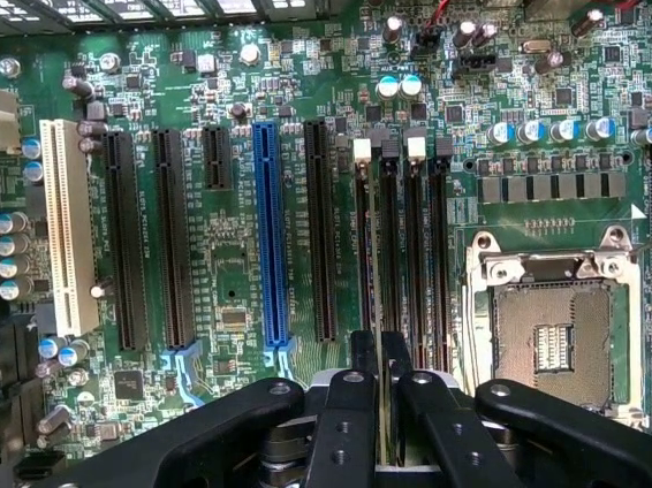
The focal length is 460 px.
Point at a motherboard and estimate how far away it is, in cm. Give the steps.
Location: (240, 195)
Edge pixels: (3, 235), (651, 202)
Size in the image = sqrt((651 - 3)^2 + (235 - 202)^2) = 649 px
Actual size: about 27.1 cm
Depth = focal length * actual size / size in the image = 460 * 27.1 / 649 = 19.2 cm
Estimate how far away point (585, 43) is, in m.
0.187
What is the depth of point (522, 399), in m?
0.099
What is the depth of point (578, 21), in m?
0.182
